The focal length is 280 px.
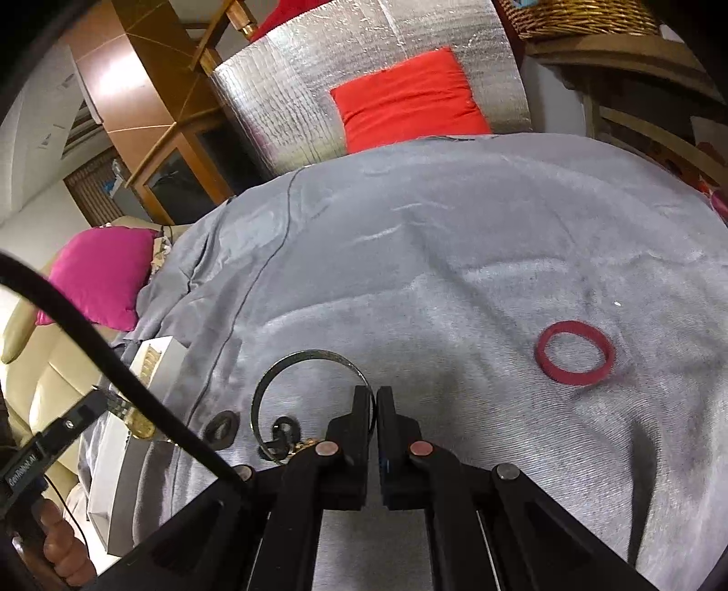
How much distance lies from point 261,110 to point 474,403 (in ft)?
3.62

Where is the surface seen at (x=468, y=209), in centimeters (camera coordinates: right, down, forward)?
(12.0, -13.3, 30.1)

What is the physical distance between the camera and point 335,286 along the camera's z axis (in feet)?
1.00

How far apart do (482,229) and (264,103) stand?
96.1 cm

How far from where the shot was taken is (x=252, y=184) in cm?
93.7

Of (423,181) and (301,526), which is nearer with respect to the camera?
(301,526)

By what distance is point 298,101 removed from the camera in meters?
0.73

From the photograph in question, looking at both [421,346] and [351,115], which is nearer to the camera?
[421,346]

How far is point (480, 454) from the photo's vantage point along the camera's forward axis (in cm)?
13.5

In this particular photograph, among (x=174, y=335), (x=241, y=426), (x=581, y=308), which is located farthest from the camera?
(x=174, y=335)

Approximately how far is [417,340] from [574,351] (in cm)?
11.7

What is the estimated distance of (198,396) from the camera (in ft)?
0.92

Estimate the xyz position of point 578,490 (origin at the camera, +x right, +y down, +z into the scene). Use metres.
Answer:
(0.108, 0.087, 0.092)

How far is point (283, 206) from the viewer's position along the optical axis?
21.30 inches

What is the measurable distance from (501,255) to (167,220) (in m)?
1.26

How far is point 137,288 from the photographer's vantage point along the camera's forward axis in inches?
22.37

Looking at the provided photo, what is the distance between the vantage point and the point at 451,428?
15.4 centimetres
